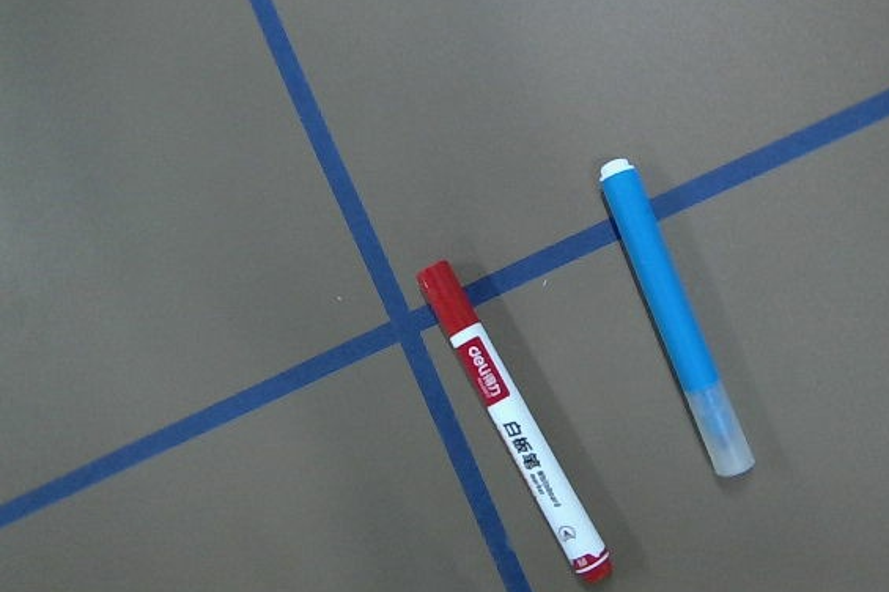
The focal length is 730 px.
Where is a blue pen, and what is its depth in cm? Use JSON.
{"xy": [631, 208], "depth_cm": 29.4}
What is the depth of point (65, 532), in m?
0.347
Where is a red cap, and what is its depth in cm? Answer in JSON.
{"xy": [438, 282], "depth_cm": 30.7}
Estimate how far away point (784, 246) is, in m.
0.294
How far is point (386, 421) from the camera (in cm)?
32.1
